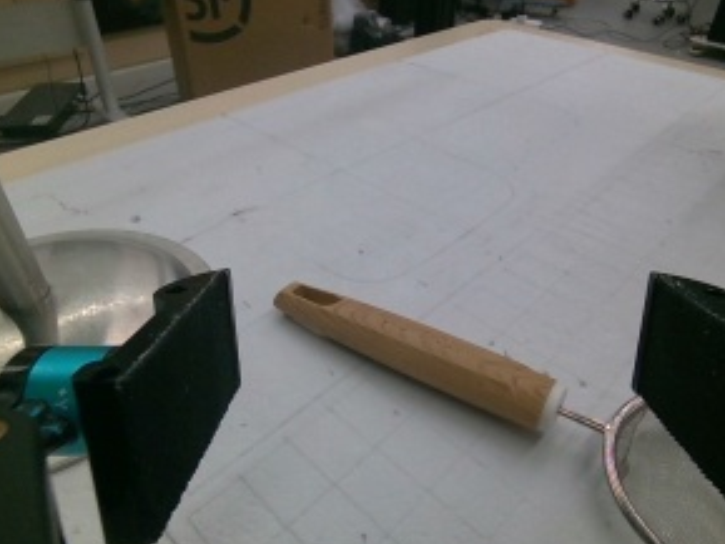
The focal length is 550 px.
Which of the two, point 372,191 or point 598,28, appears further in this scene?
point 598,28

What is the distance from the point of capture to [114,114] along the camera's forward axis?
1.816 meters

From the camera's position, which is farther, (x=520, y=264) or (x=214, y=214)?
(x=214, y=214)

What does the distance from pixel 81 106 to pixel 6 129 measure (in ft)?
0.872

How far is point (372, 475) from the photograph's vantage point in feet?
0.588

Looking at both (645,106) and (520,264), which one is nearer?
(520,264)

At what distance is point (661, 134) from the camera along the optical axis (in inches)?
15.93

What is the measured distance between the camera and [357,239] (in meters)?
0.289

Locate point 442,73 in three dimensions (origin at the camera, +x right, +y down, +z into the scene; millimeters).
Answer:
(75, -186, 509)

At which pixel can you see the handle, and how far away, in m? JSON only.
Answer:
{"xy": [417, 354], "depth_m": 0.200}

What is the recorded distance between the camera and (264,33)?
1786mm

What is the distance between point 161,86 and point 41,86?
0.413 m

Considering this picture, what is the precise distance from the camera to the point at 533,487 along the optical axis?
17.5cm

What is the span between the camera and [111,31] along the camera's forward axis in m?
2.231

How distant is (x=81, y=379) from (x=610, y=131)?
0.426 meters

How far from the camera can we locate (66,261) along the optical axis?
10.29 inches

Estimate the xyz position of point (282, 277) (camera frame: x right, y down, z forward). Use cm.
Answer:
(-3.8, 0.3, 26.2)

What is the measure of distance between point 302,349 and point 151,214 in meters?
0.138

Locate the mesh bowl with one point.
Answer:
[718,507]
